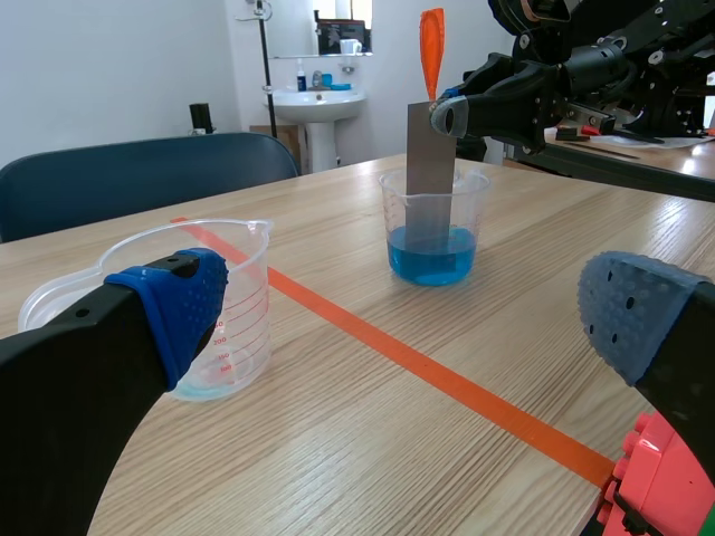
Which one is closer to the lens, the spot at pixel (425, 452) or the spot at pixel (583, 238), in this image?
the spot at pixel (425, 452)
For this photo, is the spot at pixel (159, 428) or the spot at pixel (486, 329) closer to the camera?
the spot at pixel (159, 428)
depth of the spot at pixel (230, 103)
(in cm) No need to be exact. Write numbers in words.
two hundred thirty-two centimetres
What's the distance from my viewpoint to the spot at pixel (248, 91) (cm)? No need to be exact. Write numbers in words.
two hundred thirty centimetres
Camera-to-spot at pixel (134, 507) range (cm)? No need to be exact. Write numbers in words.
nineteen centimetres
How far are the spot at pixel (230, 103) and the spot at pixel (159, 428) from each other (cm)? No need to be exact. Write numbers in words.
two hundred thirty-eight centimetres
